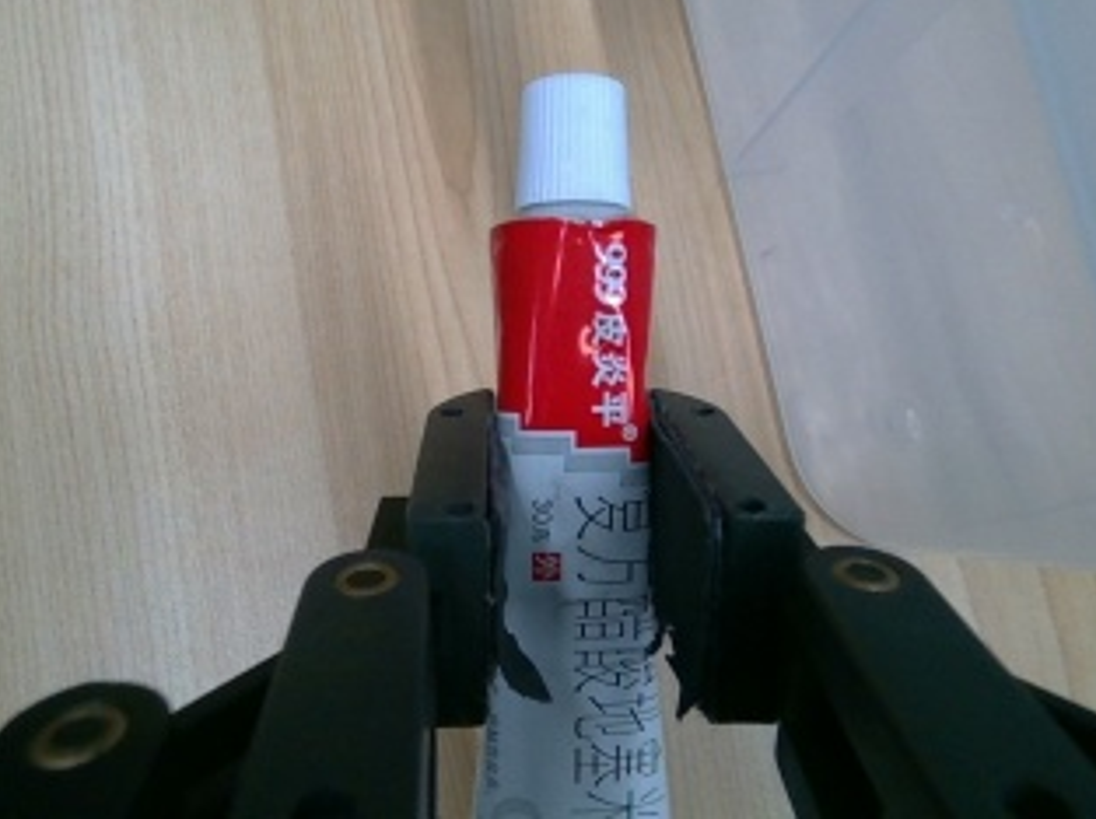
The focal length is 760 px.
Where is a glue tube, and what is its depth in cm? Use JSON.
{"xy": [576, 747], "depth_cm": 8.7}
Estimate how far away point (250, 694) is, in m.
0.064
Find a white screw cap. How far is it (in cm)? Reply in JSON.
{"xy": [576, 138], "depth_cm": 8.5}
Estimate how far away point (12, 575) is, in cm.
14.9
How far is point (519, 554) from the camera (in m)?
0.087
